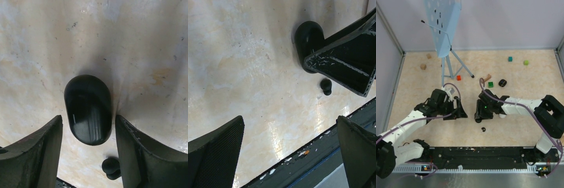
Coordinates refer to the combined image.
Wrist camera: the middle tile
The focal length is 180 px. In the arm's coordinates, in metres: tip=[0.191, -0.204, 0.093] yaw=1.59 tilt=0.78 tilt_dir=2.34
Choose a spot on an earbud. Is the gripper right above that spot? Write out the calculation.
Earbud: pixel (326, 86)
Going straight down, the gripper lands at: (250, 93)
Offset right in the picture ≈ 0.121 m
Offset up in the picture ≈ -0.010 m, after correcting for the viewing angle (in raw pixels, the point is above the landing spot)
Picture right, in the arm's axes = (cos(yaw), sin(yaw)) = (cos(1.59), sin(1.59)) = (-0.019, 1.000)
Picture up, in the arm's axes = (-sin(yaw), cos(yaw)) = (-1.000, -0.019)
Move = offset right · picture right + offset up · picture up = 0.121 · (-0.019, 1.000) + (-0.010) · (-1.000, -0.019) = (0.008, 0.121) m
New position = tip + move = (0.191, -0.204) + (0.008, 0.121) = (0.199, -0.083) m
Distance to move = √(0.008² + 0.121²) = 0.121 m
Lined up (within 0.02 m)? 0.121 ≥ 0.02, so no
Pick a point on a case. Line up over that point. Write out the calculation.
Case: pixel (310, 38)
Going straight down, the gripper lands at: (250, 93)
Offset right in the picture ≈ 0.067 m
Offset up in the picture ≈ 0.062 m
Picture right, in the arm's axes = (cos(yaw), sin(yaw)) = (cos(1.59), sin(1.59)) = (-0.019, 1.000)
Picture up, in the arm's axes = (-sin(yaw), cos(yaw)) = (-1.000, -0.019)
Move = offset right · picture right + offset up · picture up = 0.067 · (-0.019, 1.000) + 0.062 · (-1.000, -0.019) = (-0.063, 0.066) m
New position = tip + move = (0.191, -0.204) + (-0.063, 0.066) = (0.128, -0.138) m
Distance to move = √((-0.063)² + 0.066²) = 0.091 m
Lined up already (within 0.02 m)? 0.091 ≥ 0.02, so no
